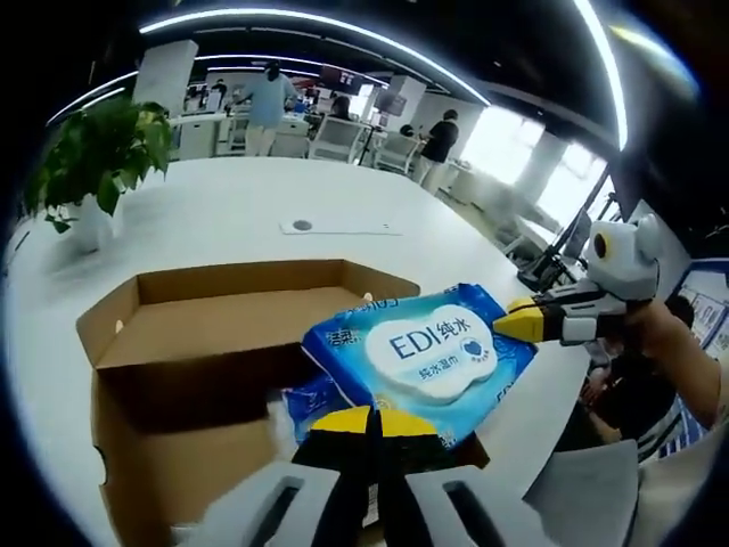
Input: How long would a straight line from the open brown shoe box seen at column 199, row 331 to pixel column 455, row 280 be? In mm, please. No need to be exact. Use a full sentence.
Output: The open brown shoe box seen at column 199, row 331 and pixel column 455, row 280 sit about 477 mm from each other.
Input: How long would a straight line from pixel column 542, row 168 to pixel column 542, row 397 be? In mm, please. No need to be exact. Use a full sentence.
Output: Pixel column 542, row 168 and pixel column 542, row 397 sit about 4560 mm from each other.
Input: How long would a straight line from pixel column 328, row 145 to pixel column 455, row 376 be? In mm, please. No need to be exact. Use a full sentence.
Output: Pixel column 328, row 145 and pixel column 455, row 376 sit about 2547 mm from each other.
